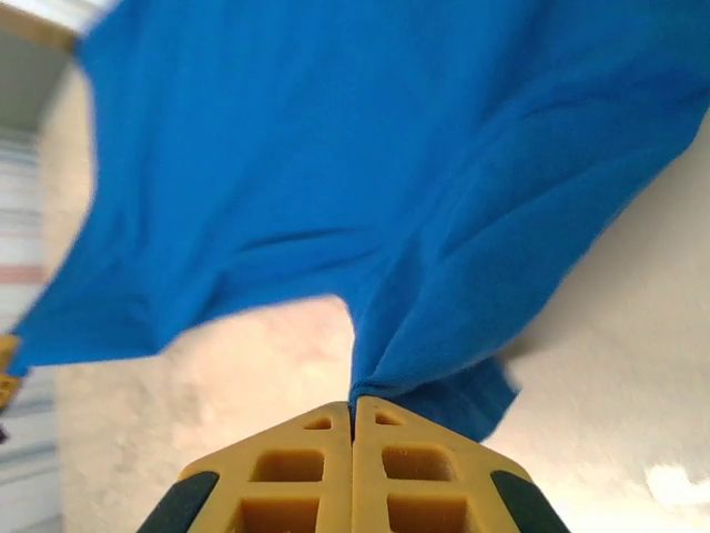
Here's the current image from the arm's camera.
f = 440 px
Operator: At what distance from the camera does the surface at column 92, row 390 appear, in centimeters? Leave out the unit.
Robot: 58
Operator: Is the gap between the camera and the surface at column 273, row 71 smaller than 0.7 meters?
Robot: yes
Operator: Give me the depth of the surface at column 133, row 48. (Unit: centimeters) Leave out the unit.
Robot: 50
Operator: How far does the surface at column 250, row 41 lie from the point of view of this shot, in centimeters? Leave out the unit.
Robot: 35
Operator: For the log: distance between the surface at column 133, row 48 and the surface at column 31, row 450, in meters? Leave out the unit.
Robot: 0.63
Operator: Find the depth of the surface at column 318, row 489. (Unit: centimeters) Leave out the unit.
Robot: 6
